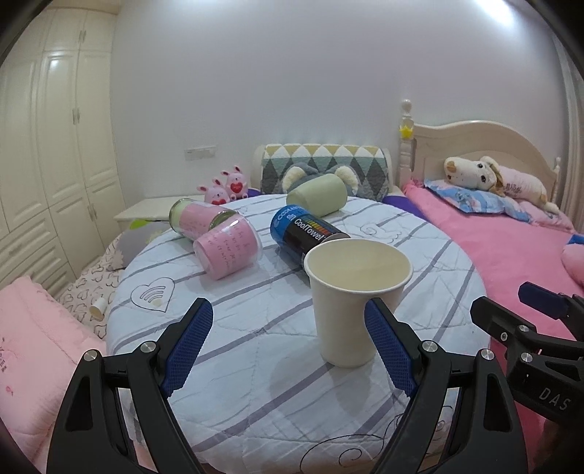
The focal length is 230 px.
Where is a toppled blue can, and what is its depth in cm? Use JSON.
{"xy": [303, 231], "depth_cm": 25.9}
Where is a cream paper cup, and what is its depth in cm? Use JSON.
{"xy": [356, 297], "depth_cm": 11.5}
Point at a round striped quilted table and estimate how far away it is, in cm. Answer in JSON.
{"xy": [262, 379], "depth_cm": 14.8}
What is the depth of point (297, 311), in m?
0.216
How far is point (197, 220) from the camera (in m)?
0.308
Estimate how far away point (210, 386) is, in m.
0.139
